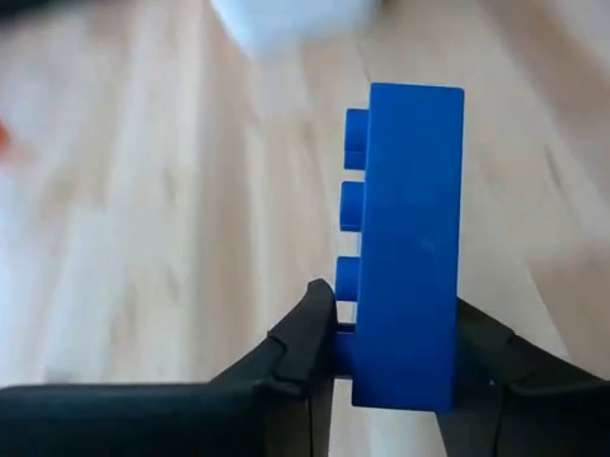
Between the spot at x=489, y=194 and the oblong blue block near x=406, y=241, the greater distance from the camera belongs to the spot at x=489, y=194.
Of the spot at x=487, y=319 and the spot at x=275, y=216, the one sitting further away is the spot at x=275, y=216.
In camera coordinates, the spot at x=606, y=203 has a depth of 18.4 cm.
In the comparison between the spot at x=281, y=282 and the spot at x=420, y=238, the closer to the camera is the spot at x=420, y=238.
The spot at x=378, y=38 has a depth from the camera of 29.8 cm.
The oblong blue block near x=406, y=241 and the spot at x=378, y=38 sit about 26.2 cm from each other.
